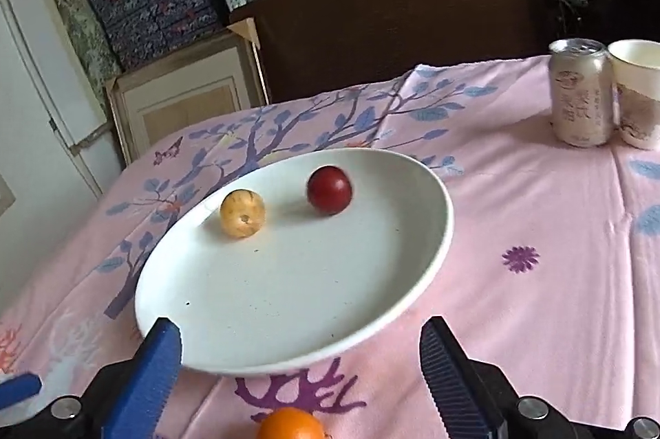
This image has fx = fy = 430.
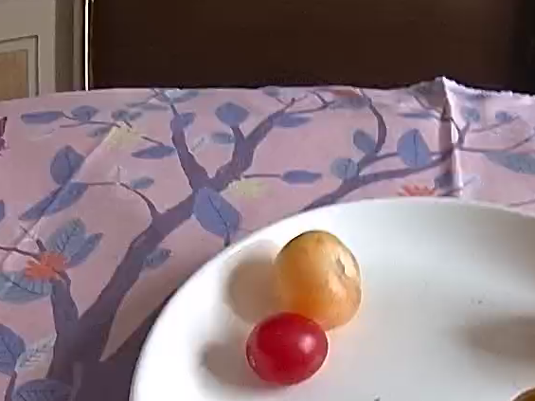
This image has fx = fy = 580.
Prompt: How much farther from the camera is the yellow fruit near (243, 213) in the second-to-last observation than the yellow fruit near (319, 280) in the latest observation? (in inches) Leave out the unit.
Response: 5.5

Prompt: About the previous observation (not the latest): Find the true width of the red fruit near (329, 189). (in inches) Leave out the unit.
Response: 1.6

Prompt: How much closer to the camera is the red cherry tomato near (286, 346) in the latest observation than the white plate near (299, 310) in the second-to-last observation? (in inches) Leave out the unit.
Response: 3.0

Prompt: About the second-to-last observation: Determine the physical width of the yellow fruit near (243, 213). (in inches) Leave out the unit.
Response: 1.7

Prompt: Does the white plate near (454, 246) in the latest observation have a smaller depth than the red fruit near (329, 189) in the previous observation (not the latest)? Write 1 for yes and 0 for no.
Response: 1

